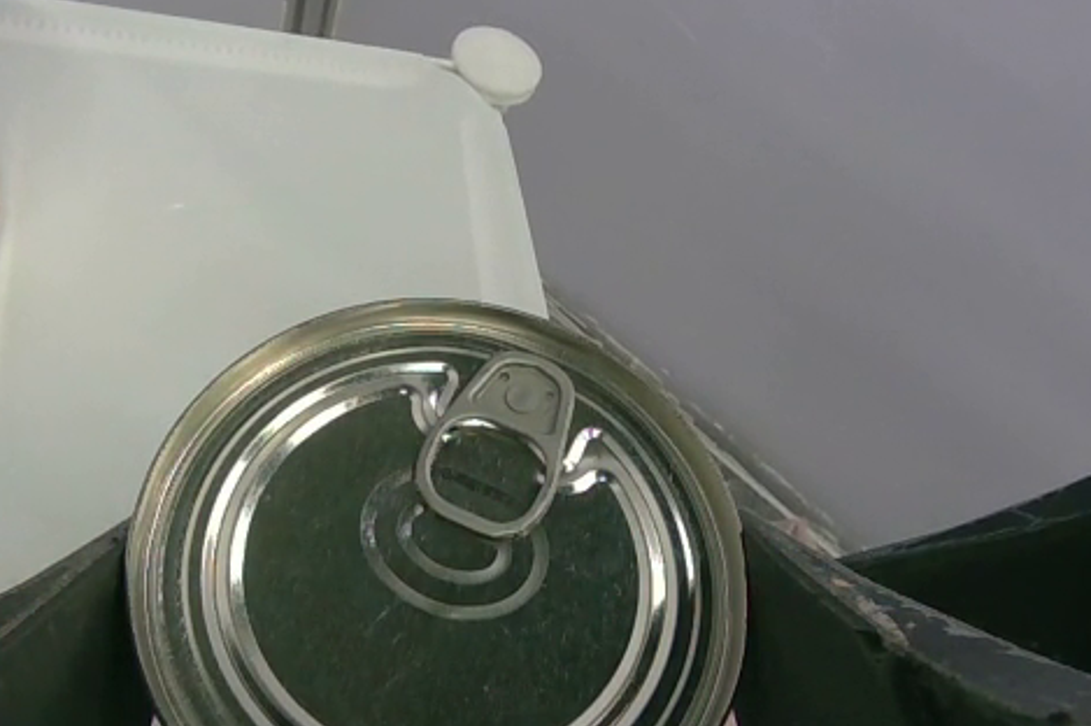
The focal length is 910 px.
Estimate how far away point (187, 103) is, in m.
0.30
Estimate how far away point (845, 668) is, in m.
0.09
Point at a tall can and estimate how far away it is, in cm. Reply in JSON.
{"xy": [436, 566], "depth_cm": 11.0}
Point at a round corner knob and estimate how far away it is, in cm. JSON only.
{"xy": [498, 61], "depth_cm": 34.1}
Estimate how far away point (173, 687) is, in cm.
10.3
